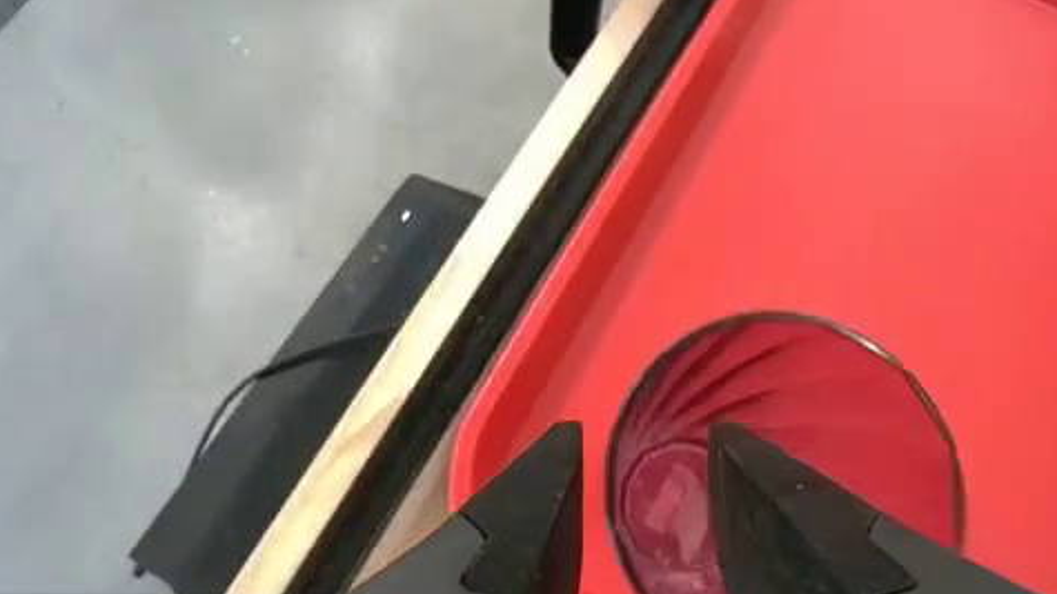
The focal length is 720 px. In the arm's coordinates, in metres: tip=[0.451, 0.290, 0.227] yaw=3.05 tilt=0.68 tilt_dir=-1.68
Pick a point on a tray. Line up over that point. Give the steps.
Tray: pixel (955, 156)
Going straight down, the gripper lands at: (628, 501)
Offset right in the picture ≈ 0.191 m
Offset up in the picture ≈ 0.196 m
Picture right, in the arm's axes = (cos(yaw), sin(yaw)) = (cos(3.05), sin(3.05)) = (-0.996, 0.091)
Picture up, in the arm's axes = (-sin(yaw), cos(yaw)) = (-0.091, -0.996)
Move = offset right * picture right + offset up * picture up = 0.191 * (-0.996, 0.091) + 0.196 * (-0.091, -0.996) = (-0.208, -0.178) m
New position = tip + move = (0.451, 0.290) + (-0.208, -0.178) = (0.243, 0.112) m
Length of the move = sqrt((-0.208)^2 + (-0.178)^2) = 0.274 m
Lined up before moving (within 0.02 m)? 0.274 >= 0.02, so no
